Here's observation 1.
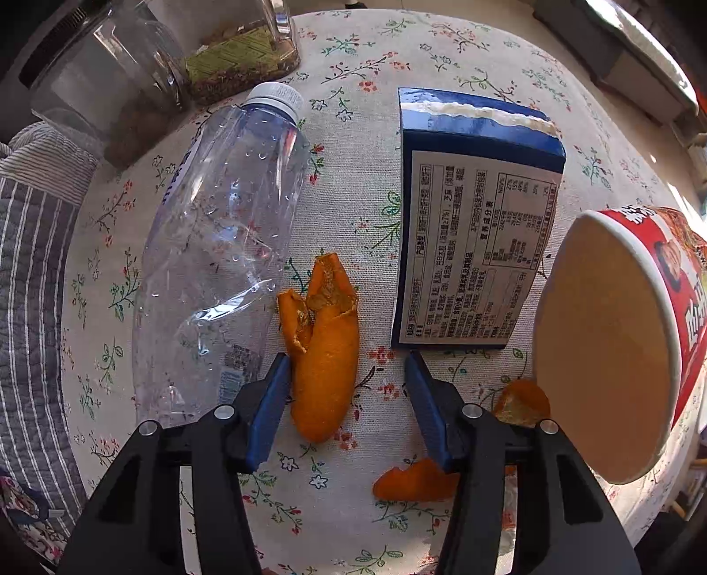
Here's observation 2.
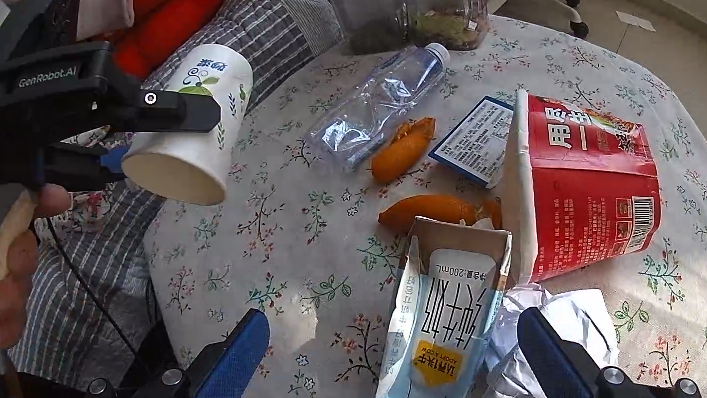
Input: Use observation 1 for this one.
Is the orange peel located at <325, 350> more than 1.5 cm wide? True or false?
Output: true
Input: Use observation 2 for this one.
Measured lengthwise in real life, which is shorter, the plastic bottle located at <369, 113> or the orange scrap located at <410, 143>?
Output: the orange scrap
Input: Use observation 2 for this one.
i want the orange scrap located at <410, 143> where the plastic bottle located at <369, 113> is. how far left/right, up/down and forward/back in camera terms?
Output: 3.6 cm to the left, 2.9 cm up and 0.4 cm forward
